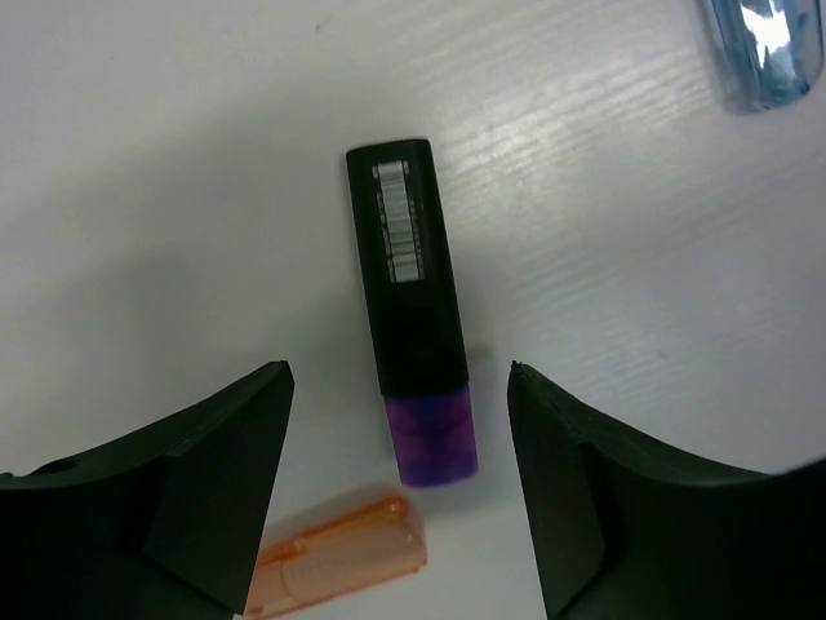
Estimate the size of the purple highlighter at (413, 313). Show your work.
Physical size ≈ 10.5 cm
Endpoints: (386, 142), (441, 485)
Size in the image = √((441 − 386)² + (485 − 142)²) = 347 px
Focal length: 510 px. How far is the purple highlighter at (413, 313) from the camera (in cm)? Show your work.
Distance from the camera = focal length × physical size / size in the image = 510 × 10.5 / 347 = 15.4 cm
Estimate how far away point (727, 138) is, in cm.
15.1
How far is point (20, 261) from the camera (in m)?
0.15
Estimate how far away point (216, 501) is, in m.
0.10
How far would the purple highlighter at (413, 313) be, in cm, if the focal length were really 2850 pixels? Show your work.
Distance from the camera = focal length × physical size / size in the image = 2850 × 10.5 / 347 = 86.2 cm
